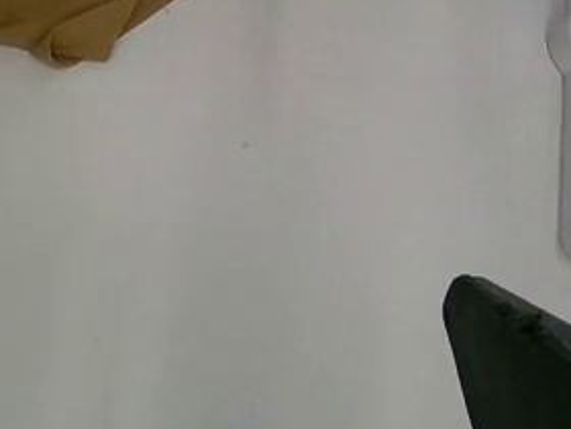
Question: What's the range from the camera to the spot at (394, 338)? Report lengths in meters. Round it. Format: JSON
Answer: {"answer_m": 0.47}

Question: Using depth, how far is the spot at (151, 421) from the spot at (435, 1)? Report lengths in meters. Round it. Format: JSON
Answer: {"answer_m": 0.37}

Question: How far does the camera sit from the spot at (23, 356)? Report lengths in meters. Round it. Format: JSON
Answer: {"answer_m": 0.40}

